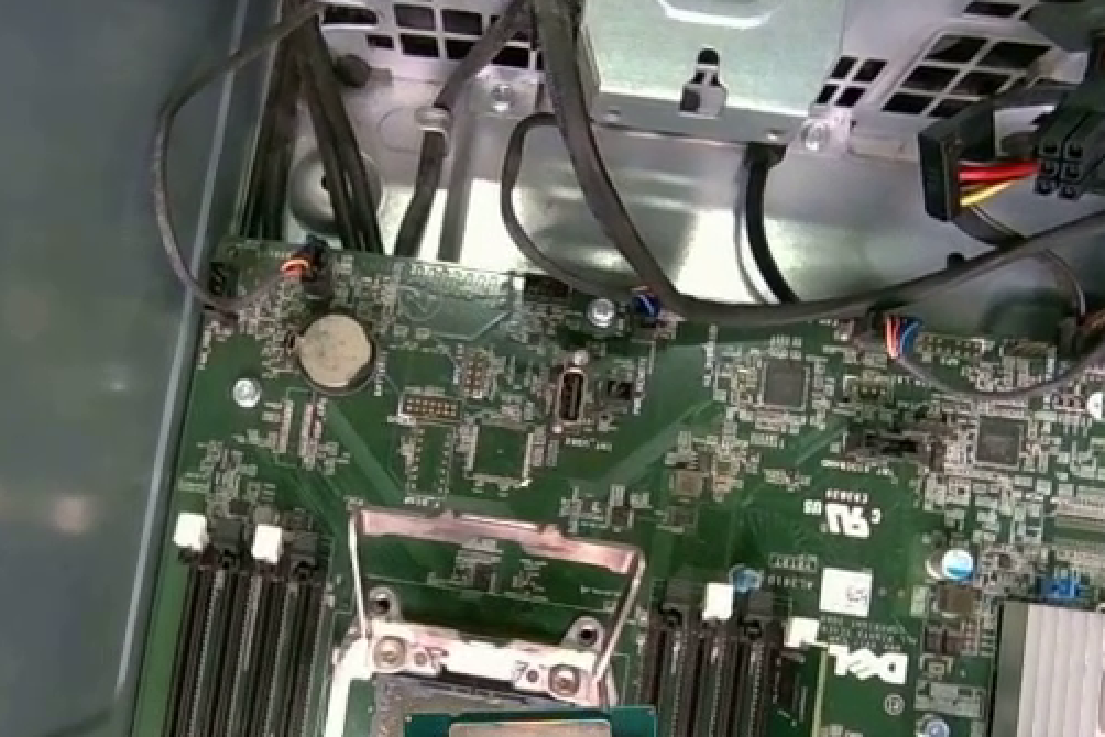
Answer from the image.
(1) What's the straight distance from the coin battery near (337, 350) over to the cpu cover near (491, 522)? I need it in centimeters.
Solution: 6.3cm
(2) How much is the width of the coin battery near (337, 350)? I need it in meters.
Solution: I'd say 0.022m.
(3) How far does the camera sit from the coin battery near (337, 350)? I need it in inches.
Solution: Approximately 9.3in.
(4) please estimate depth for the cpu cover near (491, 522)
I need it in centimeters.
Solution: It's about 23.3cm away.
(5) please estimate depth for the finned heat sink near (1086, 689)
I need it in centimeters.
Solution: 21.3cm.
